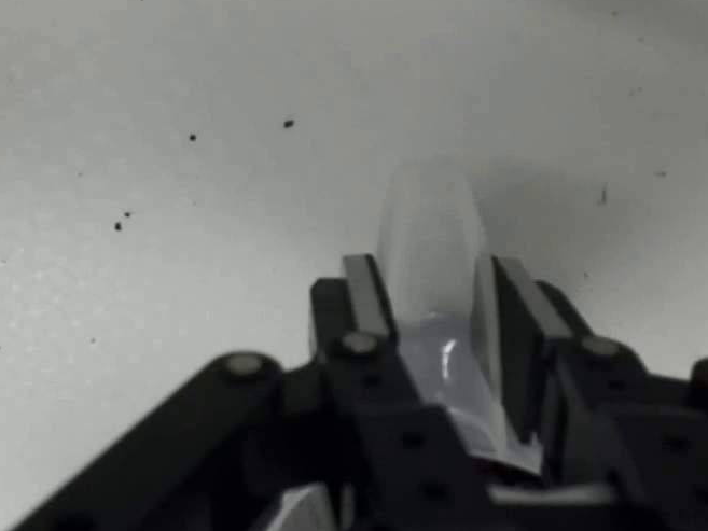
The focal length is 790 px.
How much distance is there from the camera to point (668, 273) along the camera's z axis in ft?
0.947

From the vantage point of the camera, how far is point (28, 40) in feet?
0.858

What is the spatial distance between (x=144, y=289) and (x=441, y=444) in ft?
0.714

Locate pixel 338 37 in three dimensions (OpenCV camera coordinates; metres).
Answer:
(-0.005, -0.076, 0.260)

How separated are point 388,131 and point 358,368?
16.0 cm

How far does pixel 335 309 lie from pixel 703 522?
0.252 ft

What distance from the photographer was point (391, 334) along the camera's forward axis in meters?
0.138

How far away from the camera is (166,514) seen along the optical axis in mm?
92

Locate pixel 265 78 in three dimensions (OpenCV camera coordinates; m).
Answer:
(-0.030, -0.064, 0.265)

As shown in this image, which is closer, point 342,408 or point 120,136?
point 342,408

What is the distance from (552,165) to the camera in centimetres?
27.5

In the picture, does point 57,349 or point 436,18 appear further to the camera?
point 57,349

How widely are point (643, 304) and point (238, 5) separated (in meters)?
0.176

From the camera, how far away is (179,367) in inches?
12.21

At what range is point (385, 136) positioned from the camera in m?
0.272

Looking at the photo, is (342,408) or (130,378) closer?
(342,408)

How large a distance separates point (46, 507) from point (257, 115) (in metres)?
0.197

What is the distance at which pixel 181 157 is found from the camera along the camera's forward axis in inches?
10.90

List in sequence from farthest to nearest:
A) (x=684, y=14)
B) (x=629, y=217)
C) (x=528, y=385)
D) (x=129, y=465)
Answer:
1. (x=629, y=217)
2. (x=684, y=14)
3. (x=528, y=385)
4. (x=129, y=465)

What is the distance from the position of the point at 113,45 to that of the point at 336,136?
0.083m

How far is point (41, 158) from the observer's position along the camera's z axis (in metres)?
0.278

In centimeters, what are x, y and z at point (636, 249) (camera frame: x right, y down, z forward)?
(9.8, -0.6, 28.6)

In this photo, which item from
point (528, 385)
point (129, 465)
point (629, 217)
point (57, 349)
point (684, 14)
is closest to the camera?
point (129, 465)
